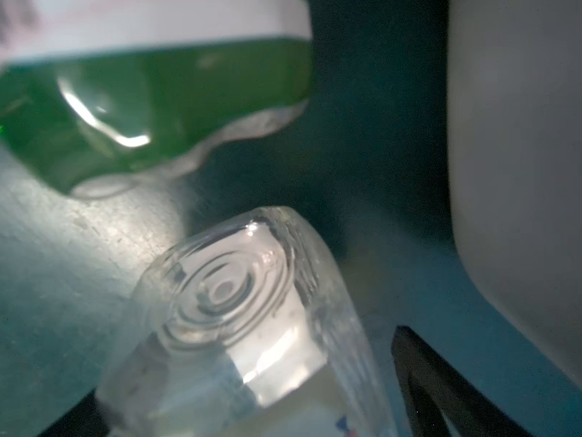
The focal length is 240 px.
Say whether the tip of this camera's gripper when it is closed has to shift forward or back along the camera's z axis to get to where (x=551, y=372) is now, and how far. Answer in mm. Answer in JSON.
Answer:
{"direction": "forward", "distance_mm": 80}

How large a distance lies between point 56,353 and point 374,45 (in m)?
0.178

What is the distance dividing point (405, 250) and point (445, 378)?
54 mm

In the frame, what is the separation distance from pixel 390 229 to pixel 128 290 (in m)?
0.117

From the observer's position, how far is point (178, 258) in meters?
0.099

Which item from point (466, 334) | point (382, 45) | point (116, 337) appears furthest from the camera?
point (466, 334)

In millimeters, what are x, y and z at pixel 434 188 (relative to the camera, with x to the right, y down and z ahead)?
(62, -13, 110)

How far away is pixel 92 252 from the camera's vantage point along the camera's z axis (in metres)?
0.094

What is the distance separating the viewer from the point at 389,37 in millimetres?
83

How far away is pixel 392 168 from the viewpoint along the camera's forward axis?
102 millimetres

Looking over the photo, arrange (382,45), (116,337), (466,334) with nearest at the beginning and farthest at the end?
(382,45)
(116,337)
(466,334)

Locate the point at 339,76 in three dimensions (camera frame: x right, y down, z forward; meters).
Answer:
(0.017, -0.048, 0.085)

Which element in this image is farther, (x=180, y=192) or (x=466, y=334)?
(x=466, y=334)

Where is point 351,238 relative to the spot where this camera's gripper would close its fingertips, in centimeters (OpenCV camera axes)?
(3.3, -3.5, 1.5)

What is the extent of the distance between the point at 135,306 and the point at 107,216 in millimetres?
39

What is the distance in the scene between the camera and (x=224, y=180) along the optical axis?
9.2 centimetres

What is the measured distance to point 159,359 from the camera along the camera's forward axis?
0.088 m

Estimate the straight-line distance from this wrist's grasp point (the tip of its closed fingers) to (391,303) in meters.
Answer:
0.067

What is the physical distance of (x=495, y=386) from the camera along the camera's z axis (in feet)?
0.571

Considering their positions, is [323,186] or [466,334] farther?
[466,334]

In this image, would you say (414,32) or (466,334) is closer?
(414,32)

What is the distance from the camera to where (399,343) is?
0.100 meters

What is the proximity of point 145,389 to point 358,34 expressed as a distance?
0.436 ft

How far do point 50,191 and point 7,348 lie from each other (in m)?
0.075

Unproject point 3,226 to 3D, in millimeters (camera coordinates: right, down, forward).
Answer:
(-106, 3, 85)

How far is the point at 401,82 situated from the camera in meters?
0.090

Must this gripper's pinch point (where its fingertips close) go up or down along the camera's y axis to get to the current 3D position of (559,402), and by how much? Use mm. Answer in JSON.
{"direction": "down", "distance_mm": 77}
